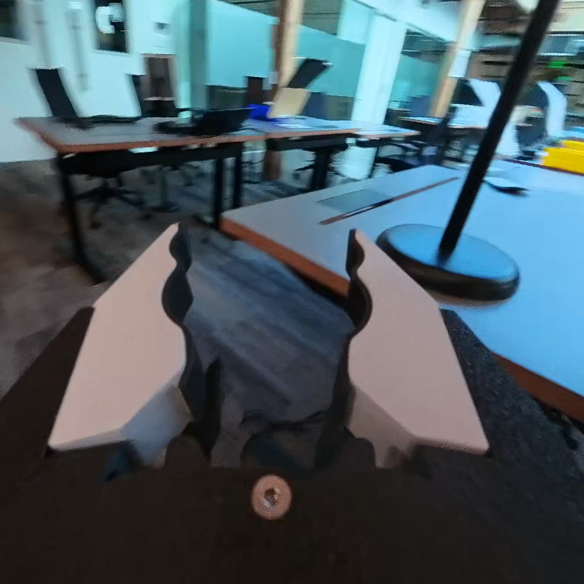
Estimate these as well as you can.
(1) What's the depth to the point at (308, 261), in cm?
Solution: Roughly 59.4 cm from the viewpoint.
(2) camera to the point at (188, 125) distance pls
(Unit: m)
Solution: 1.788 m from the camera.
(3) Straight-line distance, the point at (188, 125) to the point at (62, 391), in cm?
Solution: It comes to 205.2 cm.
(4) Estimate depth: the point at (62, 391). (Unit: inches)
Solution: Looks like 2.6 in.
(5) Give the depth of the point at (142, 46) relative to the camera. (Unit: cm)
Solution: Roughly 385.5 cm.
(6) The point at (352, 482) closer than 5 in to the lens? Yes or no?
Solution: Yes
